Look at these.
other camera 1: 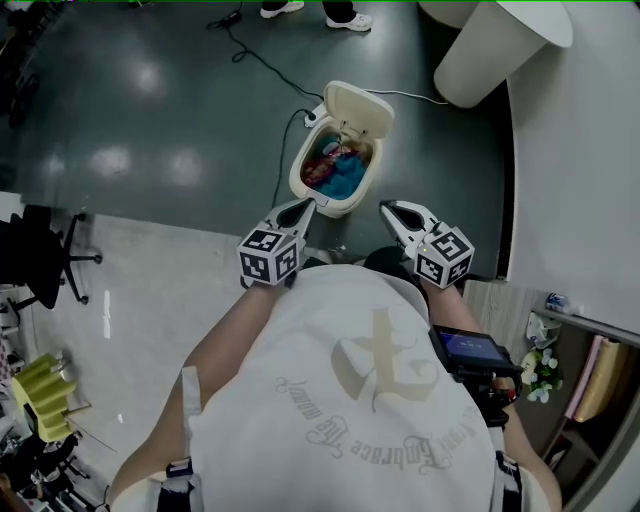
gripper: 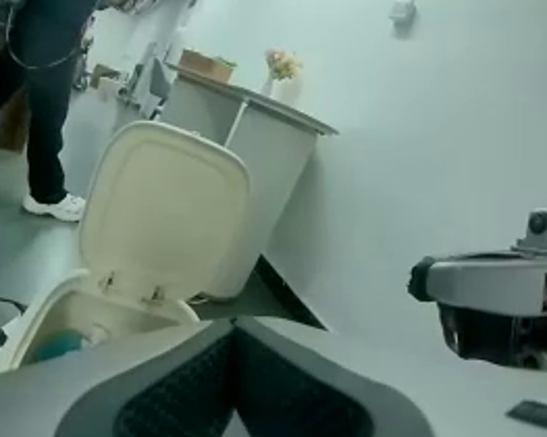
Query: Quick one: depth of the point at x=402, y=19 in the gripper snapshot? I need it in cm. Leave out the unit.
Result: 111.9
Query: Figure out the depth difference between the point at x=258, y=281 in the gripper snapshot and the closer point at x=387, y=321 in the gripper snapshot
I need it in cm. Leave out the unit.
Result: 46.4
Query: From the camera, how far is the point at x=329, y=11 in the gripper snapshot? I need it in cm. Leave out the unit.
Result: 150.4
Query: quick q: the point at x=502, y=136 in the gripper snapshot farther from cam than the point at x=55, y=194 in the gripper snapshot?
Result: No
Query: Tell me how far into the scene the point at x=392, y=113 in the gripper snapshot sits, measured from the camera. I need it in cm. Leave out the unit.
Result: 115.1
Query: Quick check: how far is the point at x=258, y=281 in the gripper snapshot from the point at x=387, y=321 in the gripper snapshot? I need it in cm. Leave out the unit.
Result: 64.8
